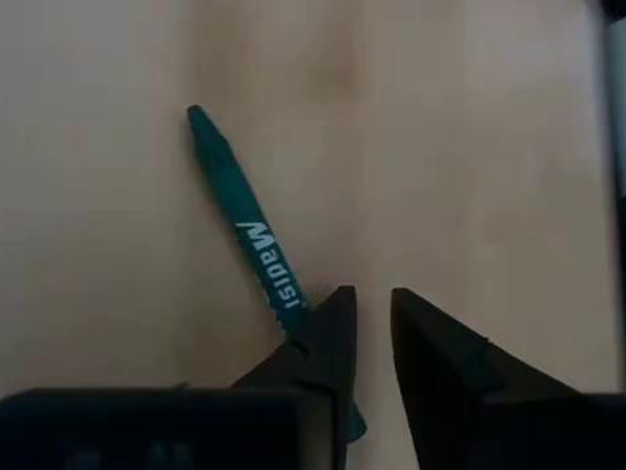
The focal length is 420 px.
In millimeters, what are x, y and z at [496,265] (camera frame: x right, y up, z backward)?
(64, -11, -143)

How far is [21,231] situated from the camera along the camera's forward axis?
78 millimetres

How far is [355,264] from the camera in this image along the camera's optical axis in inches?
4.46

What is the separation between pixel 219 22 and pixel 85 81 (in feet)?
0.109

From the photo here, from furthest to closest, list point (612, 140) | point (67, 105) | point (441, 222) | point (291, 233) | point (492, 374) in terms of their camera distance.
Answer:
point (612, 140)
point (441, 222)
point (291, 233)
point (67, 105)
point (492, 374)

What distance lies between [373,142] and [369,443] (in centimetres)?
8.2

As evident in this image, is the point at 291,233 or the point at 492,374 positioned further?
the point at 291,233

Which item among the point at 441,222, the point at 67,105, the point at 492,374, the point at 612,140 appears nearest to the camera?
the point at 492,374

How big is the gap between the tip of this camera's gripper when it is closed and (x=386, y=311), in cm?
1.0

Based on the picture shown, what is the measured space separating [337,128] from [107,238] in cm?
6.2

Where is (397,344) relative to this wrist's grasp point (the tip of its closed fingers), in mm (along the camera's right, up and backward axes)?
(2, -5, 14)

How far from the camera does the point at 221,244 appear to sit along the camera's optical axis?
0.096 metres

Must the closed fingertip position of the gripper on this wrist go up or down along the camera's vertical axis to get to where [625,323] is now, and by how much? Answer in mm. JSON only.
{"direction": "down", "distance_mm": 21}

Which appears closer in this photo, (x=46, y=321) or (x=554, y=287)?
(x=46, y=321)

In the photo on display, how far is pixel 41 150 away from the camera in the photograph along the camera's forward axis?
8.1 cm

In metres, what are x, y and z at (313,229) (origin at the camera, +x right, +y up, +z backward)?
(0.000, 0.001, -0.108)

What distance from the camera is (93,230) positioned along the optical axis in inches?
3.30

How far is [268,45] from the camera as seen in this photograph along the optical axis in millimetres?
106

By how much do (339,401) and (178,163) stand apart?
0.195ft

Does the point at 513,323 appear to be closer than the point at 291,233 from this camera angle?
No

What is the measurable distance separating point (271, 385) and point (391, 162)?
8.1 cm

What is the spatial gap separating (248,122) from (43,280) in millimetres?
53

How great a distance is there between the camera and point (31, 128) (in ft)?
0.264

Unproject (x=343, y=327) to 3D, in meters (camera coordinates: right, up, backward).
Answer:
(0.006, -0.018, -0.081)

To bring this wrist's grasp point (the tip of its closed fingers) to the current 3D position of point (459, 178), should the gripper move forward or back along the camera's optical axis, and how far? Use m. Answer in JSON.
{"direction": "forward", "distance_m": 0.028}

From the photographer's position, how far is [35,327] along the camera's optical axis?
0.257ft

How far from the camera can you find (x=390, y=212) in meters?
0.121
